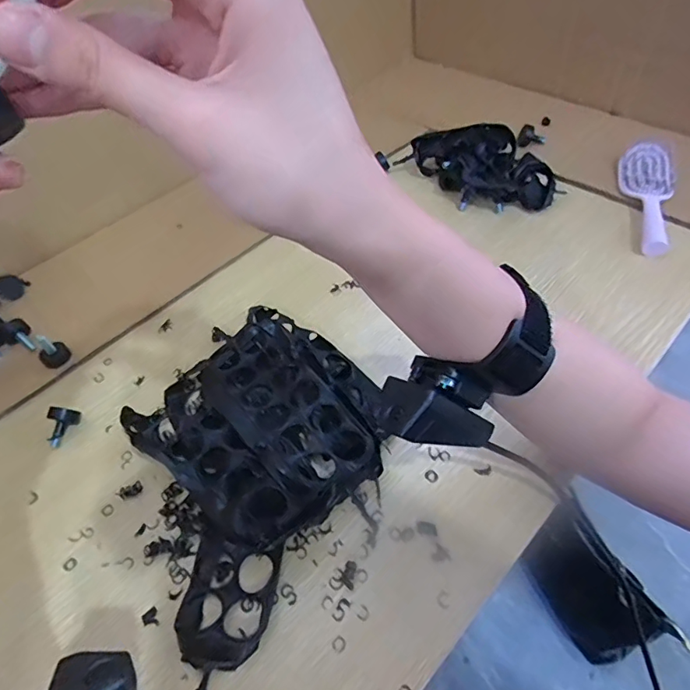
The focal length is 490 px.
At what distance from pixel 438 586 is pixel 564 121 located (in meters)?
0.63

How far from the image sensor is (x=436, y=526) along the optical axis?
1.140 ft

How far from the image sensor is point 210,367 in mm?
438

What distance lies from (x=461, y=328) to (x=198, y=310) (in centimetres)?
34.9

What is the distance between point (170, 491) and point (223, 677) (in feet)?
0.43

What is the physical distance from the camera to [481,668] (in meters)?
0.90

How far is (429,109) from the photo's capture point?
85.7cm

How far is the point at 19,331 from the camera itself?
0.48 m

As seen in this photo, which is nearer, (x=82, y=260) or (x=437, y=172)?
(x=82, y=260)

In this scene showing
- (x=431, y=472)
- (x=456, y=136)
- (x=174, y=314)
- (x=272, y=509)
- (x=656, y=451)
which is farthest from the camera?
(x=456, y=136)

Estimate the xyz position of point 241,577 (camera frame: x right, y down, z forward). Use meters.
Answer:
(-0.071, 0.158, 0.337)

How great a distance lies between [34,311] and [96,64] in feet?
1.51

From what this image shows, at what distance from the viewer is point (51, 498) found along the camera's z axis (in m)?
0.39

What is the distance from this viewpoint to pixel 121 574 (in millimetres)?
345

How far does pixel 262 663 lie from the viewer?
0.996 ft

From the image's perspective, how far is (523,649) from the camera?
0.92 metres

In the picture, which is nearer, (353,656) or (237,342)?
(353,656)

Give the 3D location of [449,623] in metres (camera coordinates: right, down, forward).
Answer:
(0.066, 0.176, 0.312)

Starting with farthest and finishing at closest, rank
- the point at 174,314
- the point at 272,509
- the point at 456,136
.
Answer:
1. the point at 456,136
2. the point at 174,314
3. the point at 272,509

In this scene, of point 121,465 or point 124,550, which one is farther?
point 121,465

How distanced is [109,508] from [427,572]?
9.52 inches

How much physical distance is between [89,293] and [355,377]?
1.006 ft

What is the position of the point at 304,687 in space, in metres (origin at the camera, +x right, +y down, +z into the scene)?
(-0.024, 0.204, 0.294)
